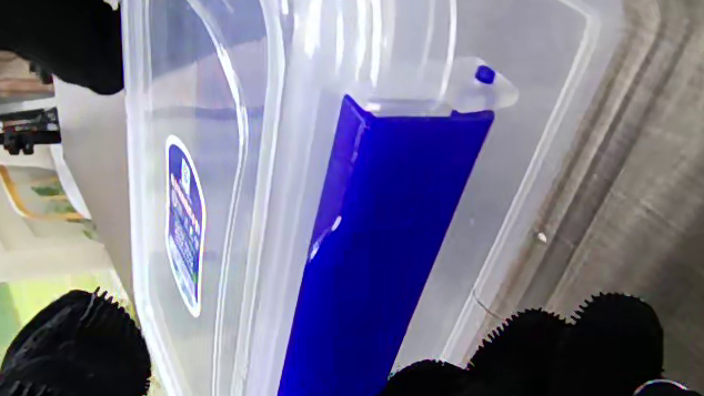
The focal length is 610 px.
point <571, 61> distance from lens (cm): 14
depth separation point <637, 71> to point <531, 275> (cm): 3
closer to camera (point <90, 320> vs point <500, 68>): point <90, 320>
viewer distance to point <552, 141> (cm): 15
